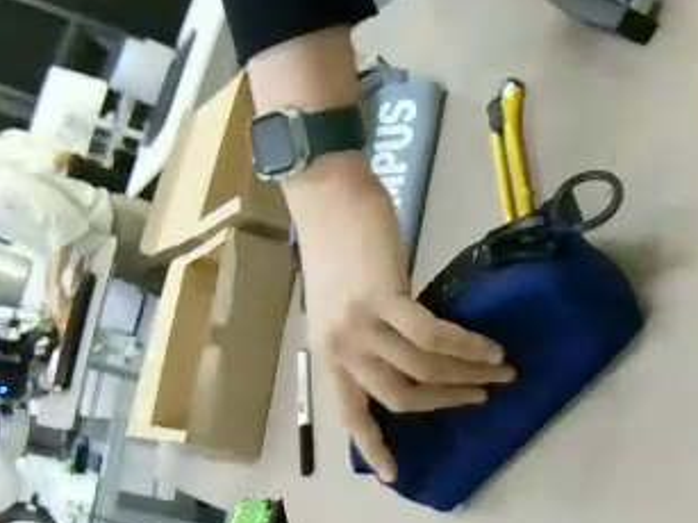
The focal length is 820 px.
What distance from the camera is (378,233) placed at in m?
0.476

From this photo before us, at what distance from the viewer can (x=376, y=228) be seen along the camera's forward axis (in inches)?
18.82

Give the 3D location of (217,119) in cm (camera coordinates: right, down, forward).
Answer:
(-18.8, -19.9, 114.9)

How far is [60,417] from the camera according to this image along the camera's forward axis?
2610 mm

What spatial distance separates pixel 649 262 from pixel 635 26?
15.6cm

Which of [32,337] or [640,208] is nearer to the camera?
[640,208]

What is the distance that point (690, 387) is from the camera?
377 millimetres

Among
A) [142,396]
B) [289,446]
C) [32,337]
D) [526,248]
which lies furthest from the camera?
[32,337]

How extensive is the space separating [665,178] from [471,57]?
305 millimetres

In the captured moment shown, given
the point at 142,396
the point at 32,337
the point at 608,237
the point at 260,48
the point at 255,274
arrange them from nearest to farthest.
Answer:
1. the point at 608,237
2. the point at 260,48
3. the point at 255,274
4. the point at 142,396
5. the point at 32,337

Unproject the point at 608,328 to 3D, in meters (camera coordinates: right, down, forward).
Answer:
(0.135, 0.035, 0.418)

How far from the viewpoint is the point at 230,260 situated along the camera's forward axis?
0.904 m

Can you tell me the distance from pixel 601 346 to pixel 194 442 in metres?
0.537

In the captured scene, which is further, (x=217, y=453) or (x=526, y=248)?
(x=217, y=453)

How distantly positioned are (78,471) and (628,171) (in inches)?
96.15

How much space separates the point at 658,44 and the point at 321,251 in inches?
9.53

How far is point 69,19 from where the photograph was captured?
5815 millimetres

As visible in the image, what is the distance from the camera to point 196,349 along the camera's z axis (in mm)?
1050

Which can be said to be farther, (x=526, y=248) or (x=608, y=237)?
(x=608, y=237)

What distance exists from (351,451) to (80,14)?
5876mm

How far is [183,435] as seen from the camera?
2.855 feet

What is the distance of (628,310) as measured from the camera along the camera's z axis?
16.48 inches

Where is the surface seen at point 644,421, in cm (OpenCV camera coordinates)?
(15.0, 8.2, 39.9)
